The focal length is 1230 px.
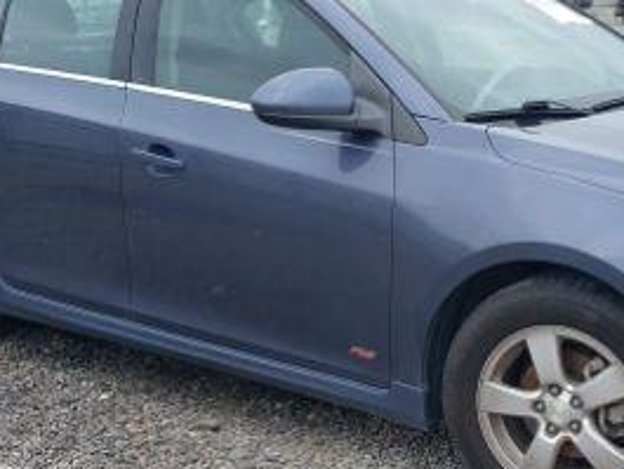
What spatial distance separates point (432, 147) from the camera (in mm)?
3523

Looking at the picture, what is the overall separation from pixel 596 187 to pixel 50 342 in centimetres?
264

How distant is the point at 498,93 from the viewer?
3.78m

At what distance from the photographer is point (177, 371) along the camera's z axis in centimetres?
473

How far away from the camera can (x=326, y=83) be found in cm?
359

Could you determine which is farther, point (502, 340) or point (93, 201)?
point (93, 201)

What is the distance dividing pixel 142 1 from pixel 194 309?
1088mm

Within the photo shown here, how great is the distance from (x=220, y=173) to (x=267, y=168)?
186 millimetres

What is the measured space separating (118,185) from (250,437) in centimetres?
95

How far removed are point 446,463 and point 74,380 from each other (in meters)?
1.53

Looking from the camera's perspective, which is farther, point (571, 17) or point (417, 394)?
point (571, 17)

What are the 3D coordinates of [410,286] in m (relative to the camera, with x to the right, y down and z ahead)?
(0.28, 0.15, 3.51)

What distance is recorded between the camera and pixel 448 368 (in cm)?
348

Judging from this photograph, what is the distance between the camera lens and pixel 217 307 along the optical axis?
13.1 feet

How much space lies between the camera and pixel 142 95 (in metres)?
4.19

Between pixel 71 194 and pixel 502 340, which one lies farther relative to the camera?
pixel 71 194

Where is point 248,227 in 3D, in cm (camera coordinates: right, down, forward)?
(-19, -2, 385)

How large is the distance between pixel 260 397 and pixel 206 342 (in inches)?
17.7

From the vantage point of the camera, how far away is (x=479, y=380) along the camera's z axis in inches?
135

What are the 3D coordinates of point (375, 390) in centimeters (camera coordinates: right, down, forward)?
(19, 47, 369)

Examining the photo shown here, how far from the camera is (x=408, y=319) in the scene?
3543 millimetres
